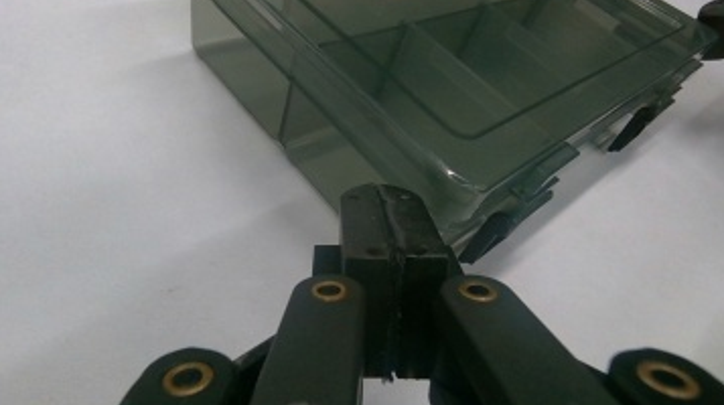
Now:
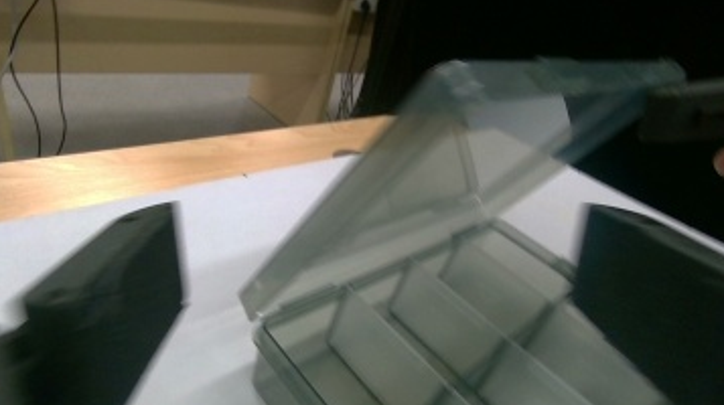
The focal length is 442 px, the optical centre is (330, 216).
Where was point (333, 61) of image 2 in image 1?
out of view
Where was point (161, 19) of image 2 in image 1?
out of view
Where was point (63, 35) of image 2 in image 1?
out of view
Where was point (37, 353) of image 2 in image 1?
on the gripper
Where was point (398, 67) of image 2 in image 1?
out of view
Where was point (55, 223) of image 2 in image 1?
out of view
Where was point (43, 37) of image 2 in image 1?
out of view
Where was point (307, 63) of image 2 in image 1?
out of view
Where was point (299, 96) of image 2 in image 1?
out of view
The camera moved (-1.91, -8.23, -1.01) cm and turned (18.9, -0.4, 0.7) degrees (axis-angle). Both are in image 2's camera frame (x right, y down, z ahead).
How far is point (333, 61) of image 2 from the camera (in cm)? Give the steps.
Match in image 1: out of view, so can't triangulate
Depth by eye ≈ 179.7 cm
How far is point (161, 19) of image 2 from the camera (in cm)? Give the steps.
Match in image 1: out of view, so can't triangulate
Depth by eye ≈ 134.7 cm
